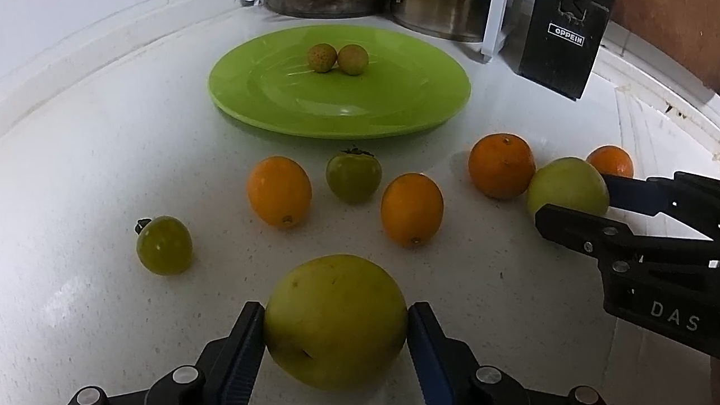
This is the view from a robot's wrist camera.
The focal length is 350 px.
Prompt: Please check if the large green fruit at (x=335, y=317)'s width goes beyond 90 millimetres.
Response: nope

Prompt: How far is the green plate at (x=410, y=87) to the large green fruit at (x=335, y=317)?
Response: 230 millimetres

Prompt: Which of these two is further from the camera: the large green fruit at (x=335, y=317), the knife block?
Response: the knife block

